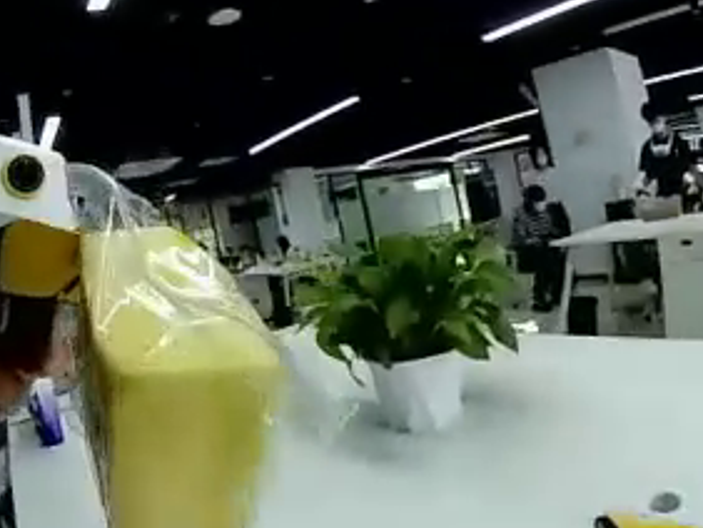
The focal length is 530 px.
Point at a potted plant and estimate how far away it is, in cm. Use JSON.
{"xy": [410, 305], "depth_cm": 74.7}
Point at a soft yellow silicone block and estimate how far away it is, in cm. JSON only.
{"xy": [183, 369], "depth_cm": 10.0}
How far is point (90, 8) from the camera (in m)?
2.546
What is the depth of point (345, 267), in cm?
82.3
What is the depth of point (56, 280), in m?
0.172
